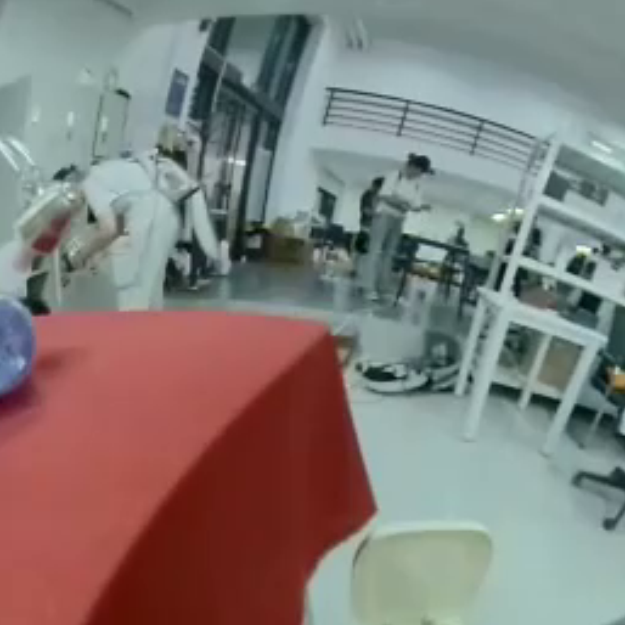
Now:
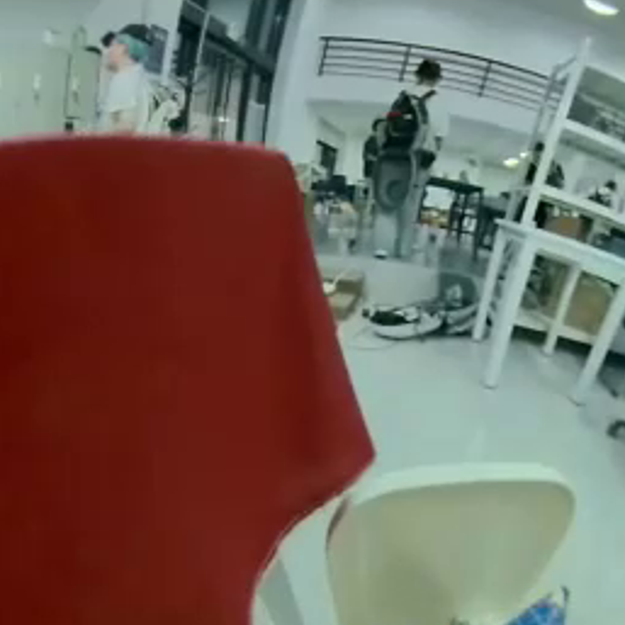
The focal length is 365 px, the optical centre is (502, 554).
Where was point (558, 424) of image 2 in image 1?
[527, 474]
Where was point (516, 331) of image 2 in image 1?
[494, 388]
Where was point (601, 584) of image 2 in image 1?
[558, 613]
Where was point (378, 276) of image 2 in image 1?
[371, 333]
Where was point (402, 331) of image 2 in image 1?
[391, 387]
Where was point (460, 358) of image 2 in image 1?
[443, 413]
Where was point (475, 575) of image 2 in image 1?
[439, 585]
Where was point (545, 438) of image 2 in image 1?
[515, 487]
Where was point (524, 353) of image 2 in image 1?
[500, 408]
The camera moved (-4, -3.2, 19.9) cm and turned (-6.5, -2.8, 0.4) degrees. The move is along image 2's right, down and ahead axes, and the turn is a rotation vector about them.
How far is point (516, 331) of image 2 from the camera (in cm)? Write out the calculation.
Same point in image 1: (494, 388)
Lens distortion: too large to triangulate
Estimated depth ≈ 250.0 cm
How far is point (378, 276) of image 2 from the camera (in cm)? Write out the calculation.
Same point in image 1: (371, 333)
Lens distortion: too large to triangulate
Estimated depth ≈ 222.9 cm
